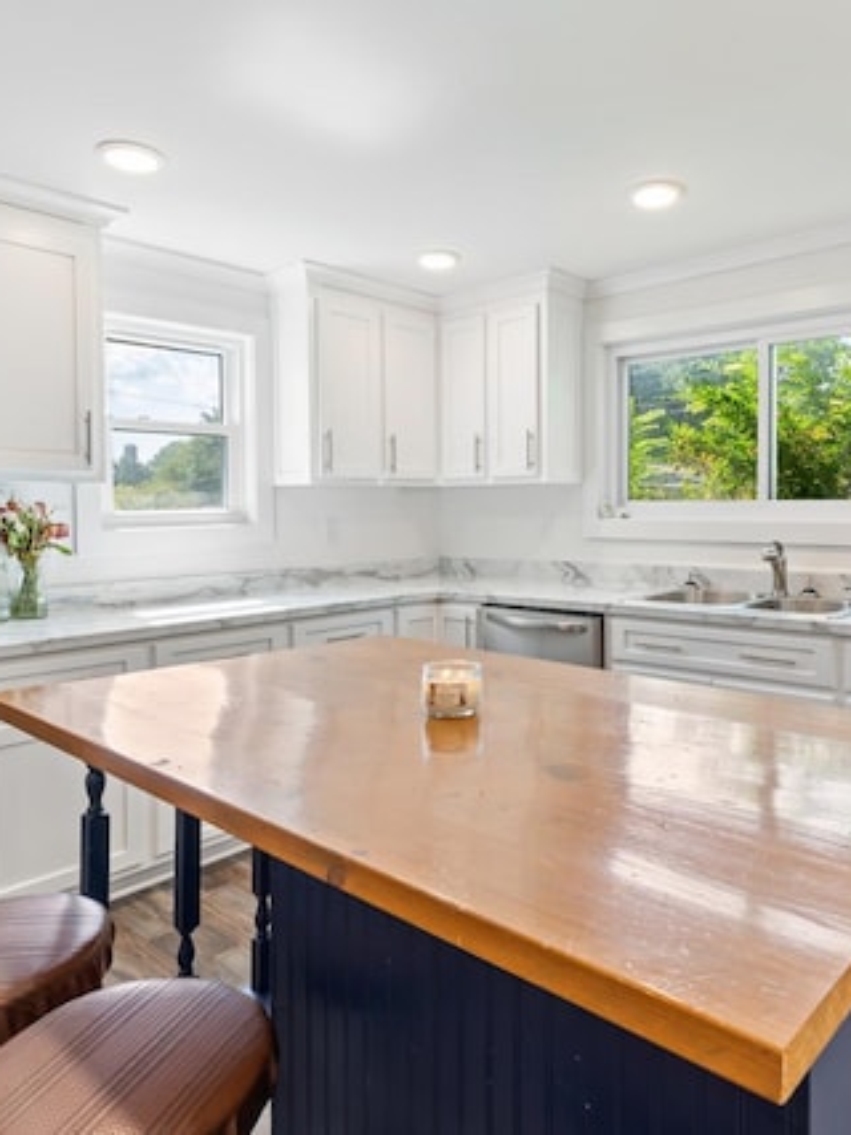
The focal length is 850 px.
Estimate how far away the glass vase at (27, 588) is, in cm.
292.4
